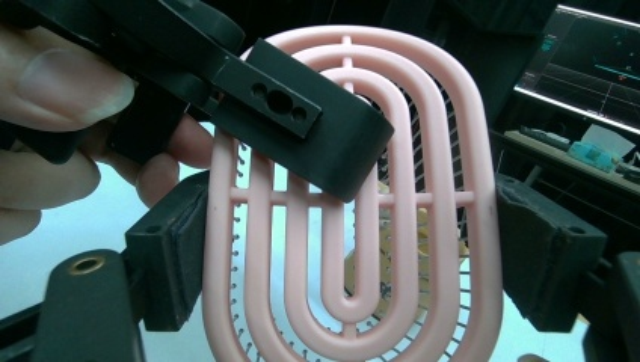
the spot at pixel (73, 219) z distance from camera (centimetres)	26.5
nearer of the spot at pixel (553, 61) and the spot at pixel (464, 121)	spot at pixel (464, 121)
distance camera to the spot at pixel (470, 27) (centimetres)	161.5
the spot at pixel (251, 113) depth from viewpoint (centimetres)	7.9
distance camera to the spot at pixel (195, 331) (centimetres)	21.2
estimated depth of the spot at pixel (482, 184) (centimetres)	7.8
